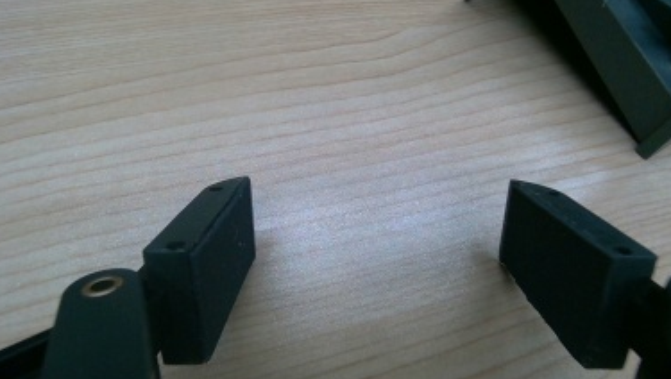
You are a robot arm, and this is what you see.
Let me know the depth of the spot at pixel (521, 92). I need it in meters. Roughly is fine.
0.14 meters

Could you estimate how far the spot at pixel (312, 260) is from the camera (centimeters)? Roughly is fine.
11 centimeters

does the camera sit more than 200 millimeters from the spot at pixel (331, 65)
No

